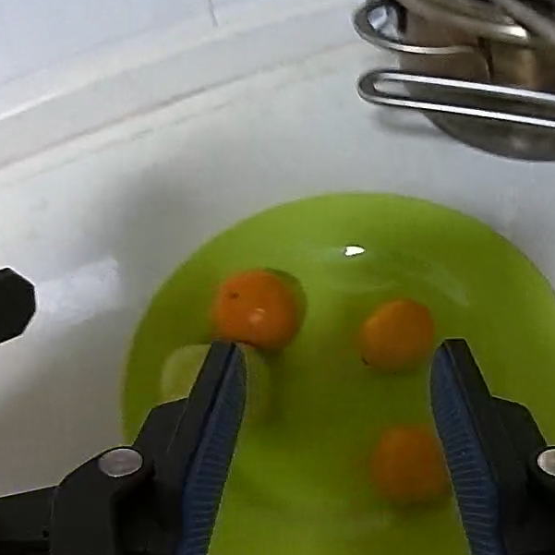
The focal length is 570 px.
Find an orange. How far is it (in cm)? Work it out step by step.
Location: (255, 309)
Edge pixels: (215, 296), (300, 320)
Span in pixels = sqrt((300 - 215)^2 + (320 - 296)^2) = 88 px
Actual span: about 4.3 cm
Distance = focal length * actual span / span in pixels = 570 * 4.3 / 88 = 27.9 cm
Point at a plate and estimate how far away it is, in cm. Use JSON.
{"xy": [307, 526], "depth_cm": 21.4}
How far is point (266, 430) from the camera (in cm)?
25.2
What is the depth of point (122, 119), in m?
0.440
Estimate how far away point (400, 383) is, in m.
0.264
